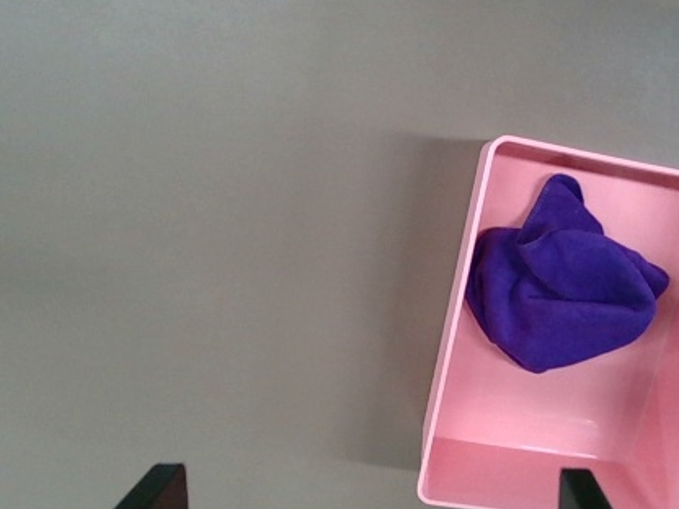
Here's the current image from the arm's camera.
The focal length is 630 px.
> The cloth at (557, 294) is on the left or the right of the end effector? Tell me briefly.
Measured against the claw, the cloth at (557, 294) lies right.
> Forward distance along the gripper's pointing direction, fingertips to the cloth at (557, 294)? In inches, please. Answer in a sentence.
Ignoring sideways offset, the cloth at (557, 294) is ahead of the fingertips along the gripper's pointing direction by 16.1in.
